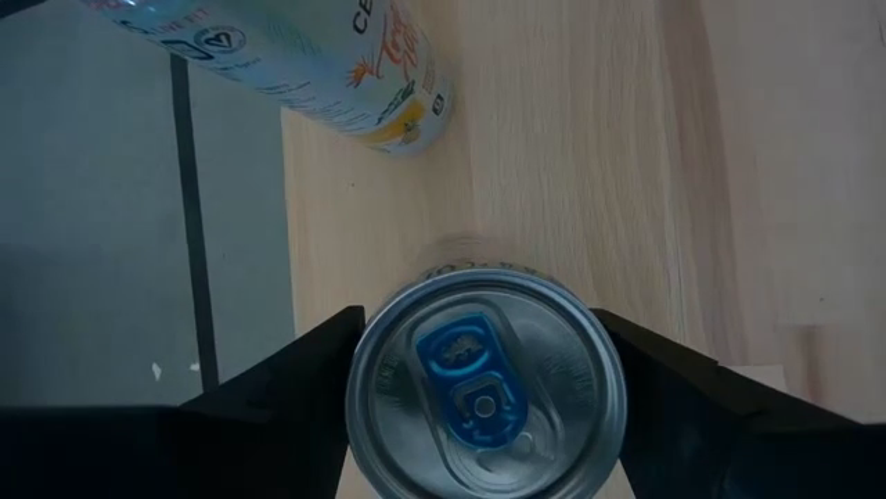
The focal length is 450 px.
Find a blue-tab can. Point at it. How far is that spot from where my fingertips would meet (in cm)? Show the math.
Where the fingertips would meet: at (487, 332), depth: about 11.0 cm
Blue-tab can: at (487, 399), depth: about 8.3 cm
Forward = object depth - fingertip depth = 8.3 - 11.0 = -2.7 cm
Right of the fingertips: about -0.2 cm
Down from the fingertips: about 0.8 cm
Straight-line distance = sqrt(forward^2 + right^2 + down^2) = sqrt((-2.7)^2 + (-0.2)^2 + 0.8^2) = 2.8 cm
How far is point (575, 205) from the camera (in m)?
0.20
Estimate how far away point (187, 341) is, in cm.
151.6
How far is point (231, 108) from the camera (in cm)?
146.4
